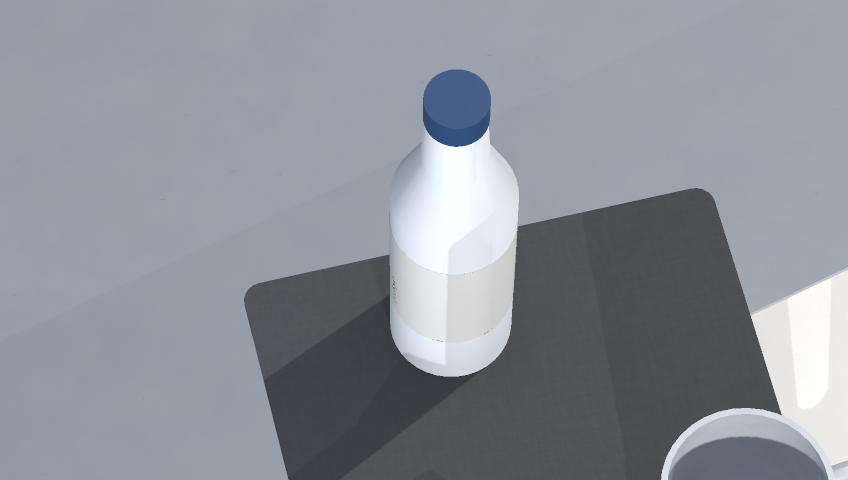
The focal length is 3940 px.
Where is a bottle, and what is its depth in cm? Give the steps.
Location: (453, 235)
Endpoints: (390, 222), (517, 222)
Span in the image = 517 - 390 = 127 px
Real span: about 5.9 cm
Distance = focal length * real span / span in the image = 3940 * 5.9 / 127 = 183.0 cm
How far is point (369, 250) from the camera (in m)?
2.64
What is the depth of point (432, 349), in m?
1.91
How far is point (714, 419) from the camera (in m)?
1.81
